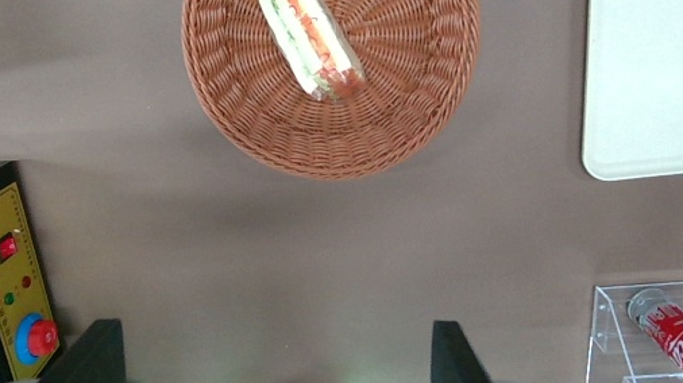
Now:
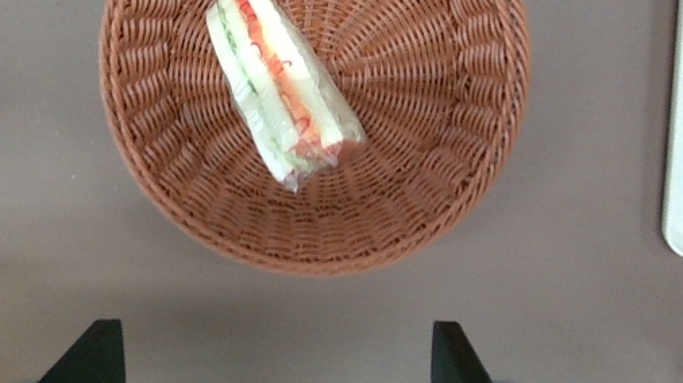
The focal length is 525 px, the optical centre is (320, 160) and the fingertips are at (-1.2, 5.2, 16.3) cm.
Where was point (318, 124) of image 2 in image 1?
[335, 58]
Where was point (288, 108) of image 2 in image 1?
[314, 48]
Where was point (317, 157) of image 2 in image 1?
[334, 77]
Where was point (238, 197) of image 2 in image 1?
[271, 123]
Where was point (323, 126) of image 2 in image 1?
[338, 59]
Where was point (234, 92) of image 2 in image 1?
[277, 39]
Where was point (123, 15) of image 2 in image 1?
out of view
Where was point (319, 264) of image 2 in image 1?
[329, 170]
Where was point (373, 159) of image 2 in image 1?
[370, 97]
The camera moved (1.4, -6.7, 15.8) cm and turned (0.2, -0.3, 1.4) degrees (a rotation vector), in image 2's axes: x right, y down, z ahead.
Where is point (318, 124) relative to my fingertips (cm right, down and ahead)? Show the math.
In image 1: (335, 58)
Lens distortion: small
With the camera's turn undone = (335, 58) rotated by (-0.2, 0.3, -1.4) degrees = (335, 60)
Shift in y = 60 - 124 = -64 px
Pixels from centre = 60 - 160 = -100 px
Depth = (focal length · move down - pixels from centre · move ahead) / shift = (525 · (-6.7) - (-100) · 15.8) / (-64) = (-3517.5 - (-1580)) / (-64) = -1937.5 / (-64) = 30.3 cm
Right of the camera = (x - centre x) · depth / focal length = (318 - 320) · 30.3 / 525 = -0.1 cm
Down from the camera = (y - centre y) · depth / focal length = (124 - 160) · 30.3 / 525 = -2.1 cm
Offset = (right, down, depth) - fingertips = (-0.1, -2.1, 30.3) - (-1.2, 5.2, 16.3) = (1.1, -7.3, 14.0) cm
Between the fingers? no
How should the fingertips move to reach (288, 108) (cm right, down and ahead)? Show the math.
In image 1: (314, 48)
Lens distortion: small
With the camera's turn undone = (314, 48) rotated by (-0.2, 0.3, -1.4) degrees = (314, 50)
Shift in y = 50 - 108 = -58 px
Pixels from centre = 50 - 160 = -110 px
Depth = (focal length · move down - pixels from centre · move ahead) / shift = (525 · (-6.7) - (-110) · 15.8) / (-58) = (-3517.5 - (-1738)) / (-58) = -1779.5 / (-58) = 30.7 cm
Right of the camera = (x - centre x) · depth / focal length = (288 - 320) · 30.7 / 525 = -1.9 cm
Down from the camera = (y - centre y) · depth / focal length = (108 - 160) · 30.7 / 525 = -3.0 cm
Offset = (right, down, depth) - fingertips = (-1.9, -3.0, 30.7) - (-1.2, 5.2, 16.3) = (-0.7, -8.2, 14.4) cm
Between the fingers? no
